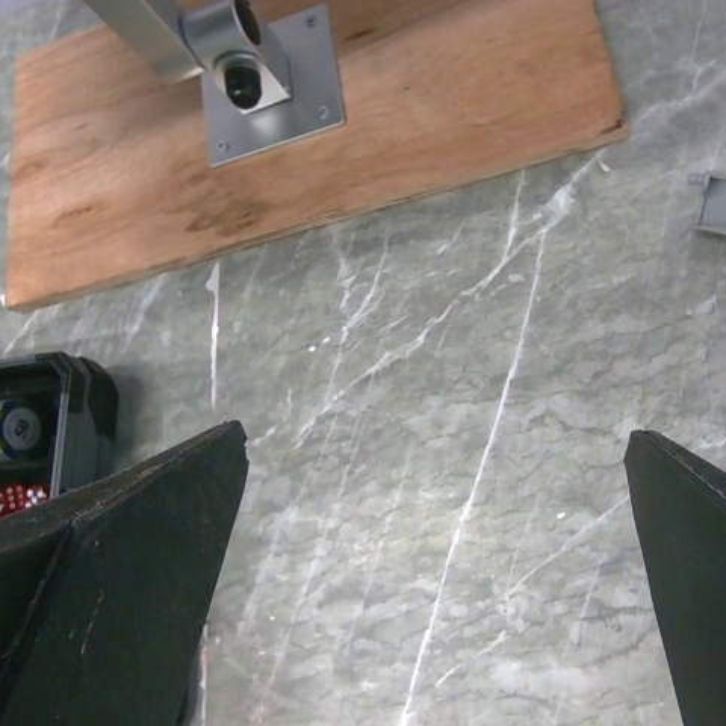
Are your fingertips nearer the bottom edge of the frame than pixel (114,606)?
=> no
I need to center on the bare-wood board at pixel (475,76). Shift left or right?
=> right
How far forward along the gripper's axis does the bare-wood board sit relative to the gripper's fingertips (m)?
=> 0.320 m
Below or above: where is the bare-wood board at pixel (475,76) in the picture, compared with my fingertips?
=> above
